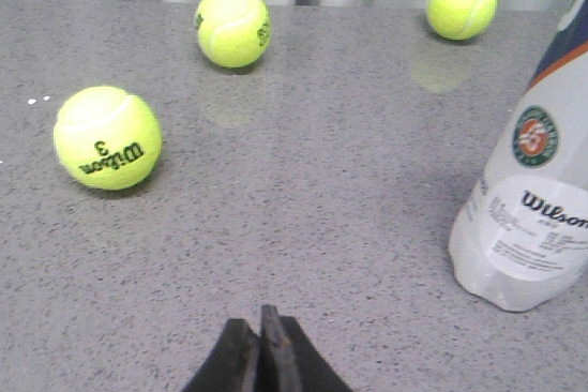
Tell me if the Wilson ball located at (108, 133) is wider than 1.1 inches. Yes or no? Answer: yes
